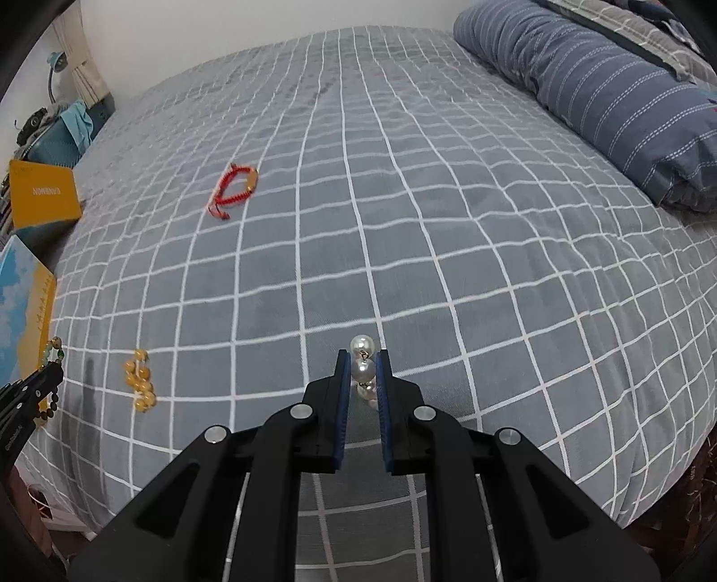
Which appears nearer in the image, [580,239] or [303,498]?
[303,498]

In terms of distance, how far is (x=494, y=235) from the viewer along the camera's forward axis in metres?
0.21

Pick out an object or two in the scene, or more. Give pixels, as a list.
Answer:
- pearl strand (363, 370)
- striped pillow (605, 90)

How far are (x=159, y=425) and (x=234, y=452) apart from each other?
5.65 inches

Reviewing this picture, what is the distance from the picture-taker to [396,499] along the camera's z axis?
11.7 cm

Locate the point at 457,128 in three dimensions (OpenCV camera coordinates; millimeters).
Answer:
(125, -221, 312)

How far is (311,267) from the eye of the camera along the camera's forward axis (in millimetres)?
196

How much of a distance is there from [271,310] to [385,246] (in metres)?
0.09

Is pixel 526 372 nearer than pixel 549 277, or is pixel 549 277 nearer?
pixel 526 372

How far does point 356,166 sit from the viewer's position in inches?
10.23

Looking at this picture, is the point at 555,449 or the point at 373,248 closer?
the point at 555,449

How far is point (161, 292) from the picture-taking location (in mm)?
191

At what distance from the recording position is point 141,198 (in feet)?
0.93

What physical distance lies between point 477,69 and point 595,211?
0.63 meters

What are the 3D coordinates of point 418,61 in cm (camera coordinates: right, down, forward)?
(14.6, -64.0, 55.7)

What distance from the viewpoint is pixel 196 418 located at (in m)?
0.14

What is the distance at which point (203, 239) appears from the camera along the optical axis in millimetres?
217

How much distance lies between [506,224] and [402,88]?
1.317 ft
